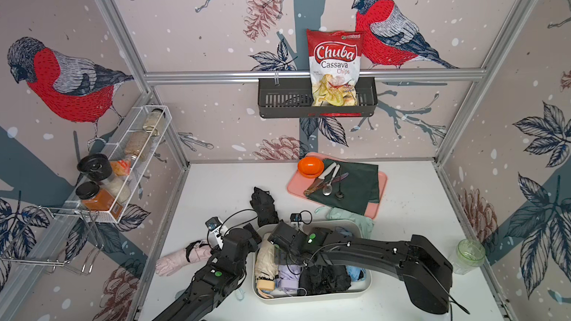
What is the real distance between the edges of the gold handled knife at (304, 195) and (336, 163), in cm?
21.3
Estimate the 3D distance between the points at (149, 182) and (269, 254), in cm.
54.6
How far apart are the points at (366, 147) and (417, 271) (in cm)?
84.5
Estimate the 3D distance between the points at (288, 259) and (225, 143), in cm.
67.2
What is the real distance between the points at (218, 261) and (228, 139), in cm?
68.8
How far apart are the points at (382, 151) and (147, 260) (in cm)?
107.1
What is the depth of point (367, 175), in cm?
115.8
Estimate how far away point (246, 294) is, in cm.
85.7
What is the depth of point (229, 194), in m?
1.111
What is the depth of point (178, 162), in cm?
123.9
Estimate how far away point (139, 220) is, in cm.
95.6
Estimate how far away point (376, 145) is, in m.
1.241
